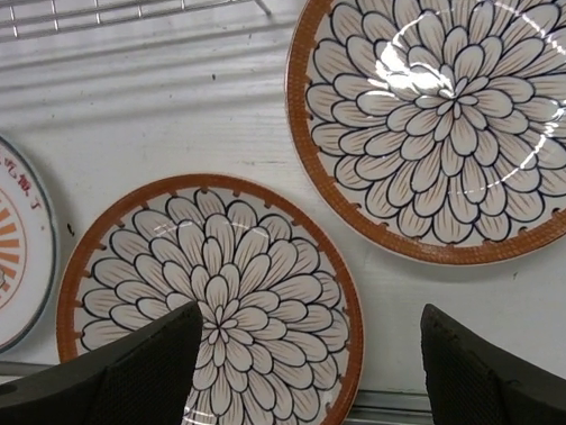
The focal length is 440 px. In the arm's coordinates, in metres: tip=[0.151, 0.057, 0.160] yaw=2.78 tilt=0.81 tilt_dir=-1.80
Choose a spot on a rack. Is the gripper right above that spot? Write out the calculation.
Rack: at (25, 12)
Spot straight below the gripper: (346, 274)
Gap right in the picture ≈ -0.232 m
Gap up in the picture ≈ 0.178 m
Picture right, in the arm's axes = (cos(yaw), sin(yaw)) = (cos(2.78), sin(2.78)) = (-0.935, 0.354)
Picture up, in the arm's axes = (-sin(yaw), cos(yaw)) = (-0.354, -0.935)
Move = gap right * picture right + gap up * picture up = -0.232 * (-0.935, 0.354) + 0.178 * (-0.354, -0.935) = (0.154, -0.249) m
Target = tip + move = (0.151, 0.057) + (0.154, -0.249) = (0.305, -0.192) m
Length of the move = sqrt(0.154^2 + (-0.249)^2) = 0.293 m
Lined up (within 0.02 m)? 0.293 >= 0.02, so no
